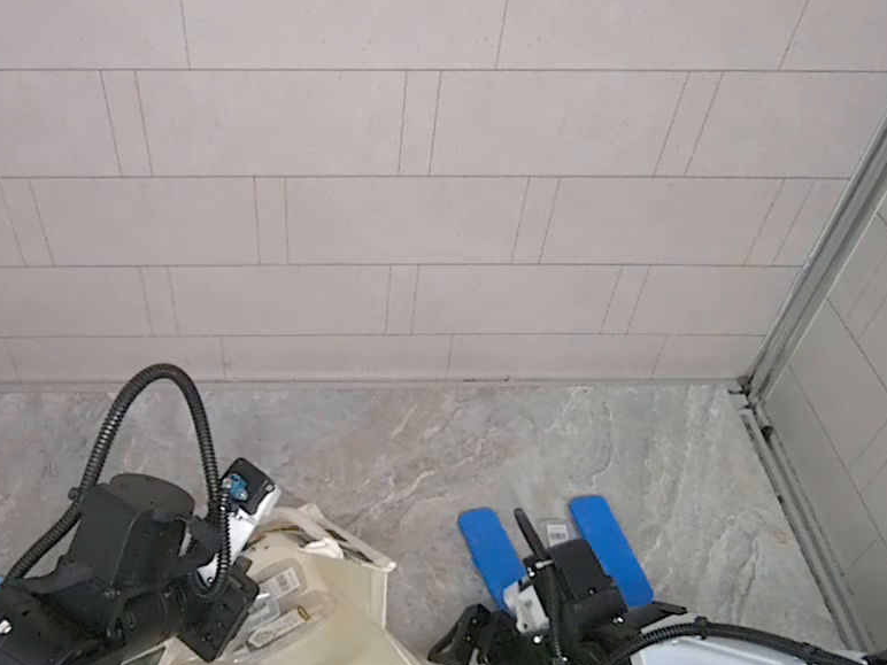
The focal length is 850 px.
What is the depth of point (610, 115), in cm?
95.0
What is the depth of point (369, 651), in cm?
84.0
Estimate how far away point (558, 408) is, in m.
1.193
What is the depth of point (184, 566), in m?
0.612
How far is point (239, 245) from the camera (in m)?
1.076
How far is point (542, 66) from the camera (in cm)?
90.8
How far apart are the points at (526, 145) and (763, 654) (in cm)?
64.2
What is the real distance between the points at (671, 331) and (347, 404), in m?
0.465
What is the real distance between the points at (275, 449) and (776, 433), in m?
0.721
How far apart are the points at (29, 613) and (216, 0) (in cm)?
65.9
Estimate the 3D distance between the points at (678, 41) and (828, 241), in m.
0.346
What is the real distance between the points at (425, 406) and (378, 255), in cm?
22.7
